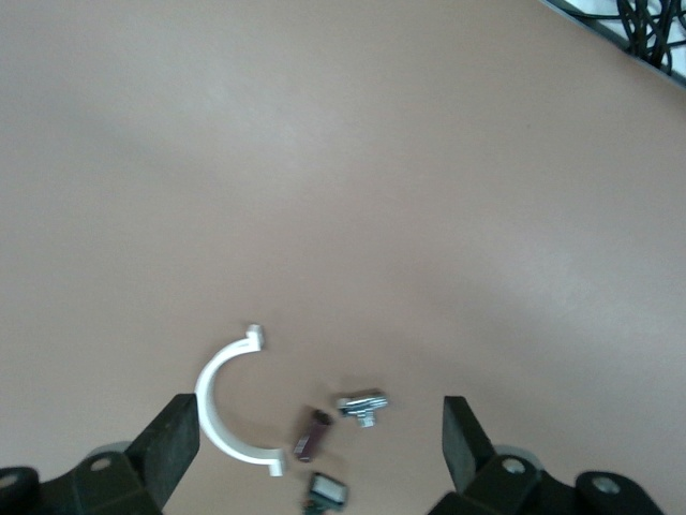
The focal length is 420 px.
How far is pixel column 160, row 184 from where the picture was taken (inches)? Somewhere near 19.8 inches.
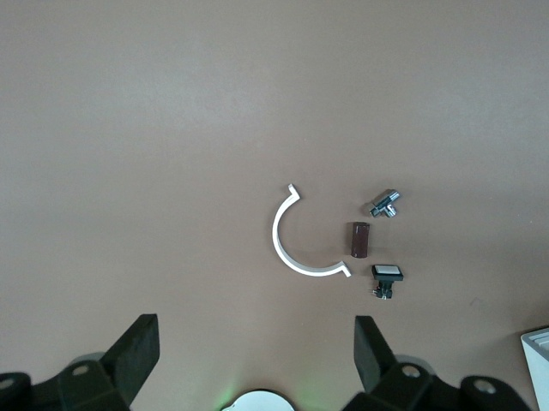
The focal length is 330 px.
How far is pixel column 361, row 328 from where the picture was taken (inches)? Somewhere near 5.5 inches.
